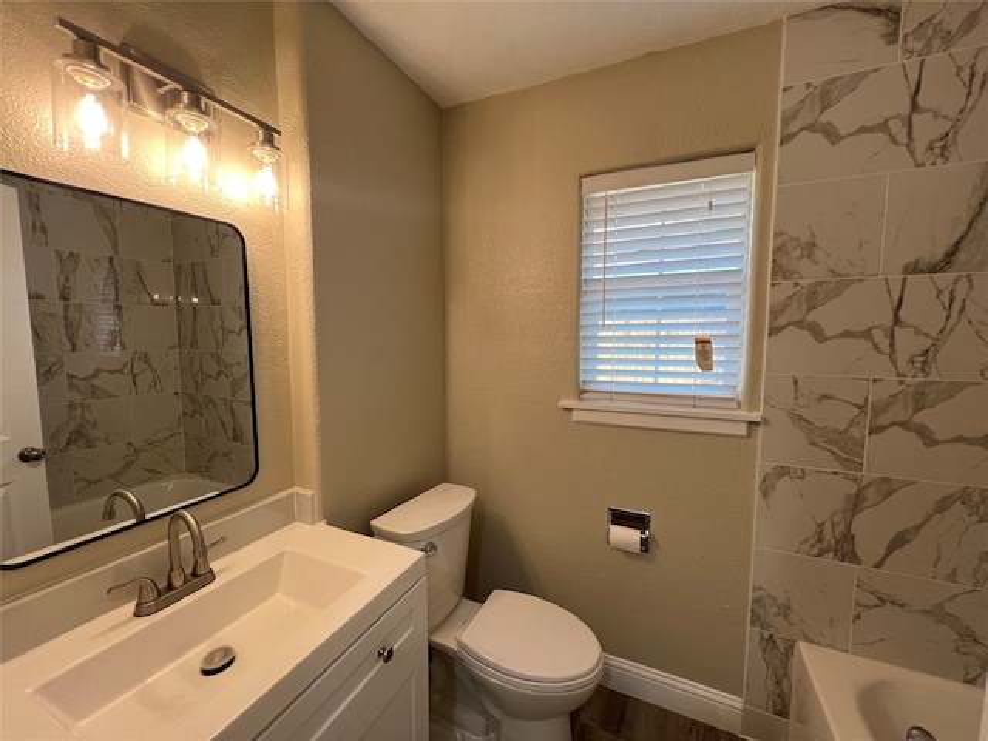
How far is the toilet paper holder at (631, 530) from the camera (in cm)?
160.7
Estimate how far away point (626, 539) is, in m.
1.591
